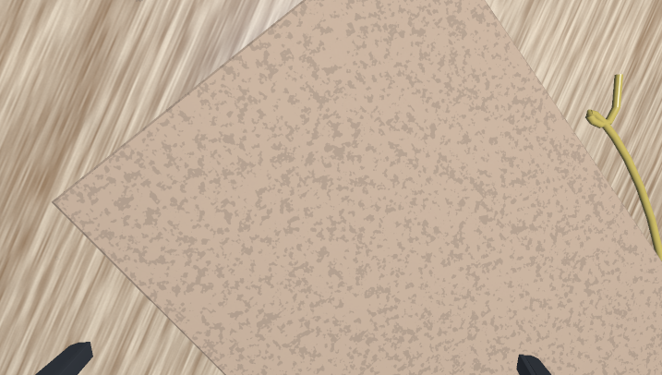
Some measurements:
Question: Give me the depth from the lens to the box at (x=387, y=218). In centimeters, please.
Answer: 14.3 centimeters.

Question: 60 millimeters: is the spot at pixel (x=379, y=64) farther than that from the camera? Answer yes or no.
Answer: Yes.

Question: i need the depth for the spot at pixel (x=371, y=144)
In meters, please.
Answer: 0.141 meters.

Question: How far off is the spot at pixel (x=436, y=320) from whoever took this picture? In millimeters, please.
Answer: 149 millimeters.

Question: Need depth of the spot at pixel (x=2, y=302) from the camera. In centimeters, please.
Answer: 17.5 centimeters.

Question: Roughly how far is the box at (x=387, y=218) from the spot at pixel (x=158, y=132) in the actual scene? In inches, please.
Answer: 3.1 inches.

